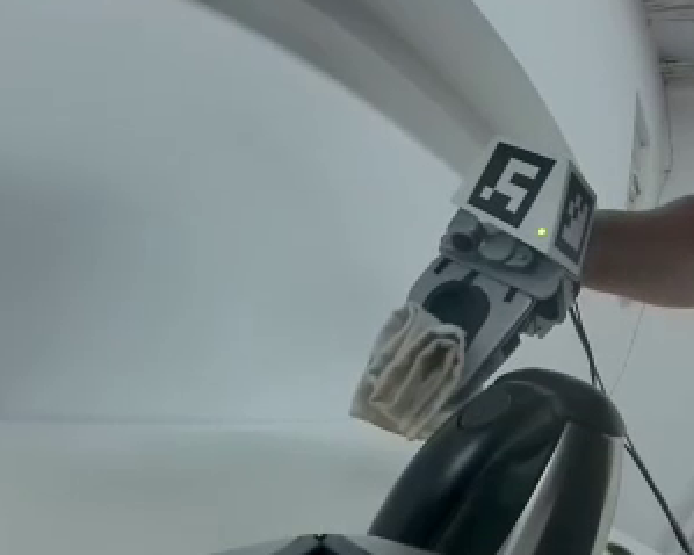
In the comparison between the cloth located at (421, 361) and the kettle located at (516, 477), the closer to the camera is the kettle.
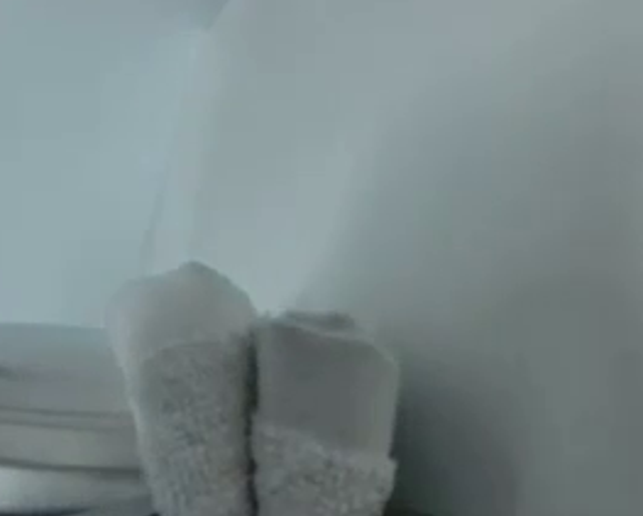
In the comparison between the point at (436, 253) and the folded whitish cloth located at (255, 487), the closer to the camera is the folded whitish cloth located at (255, 487).
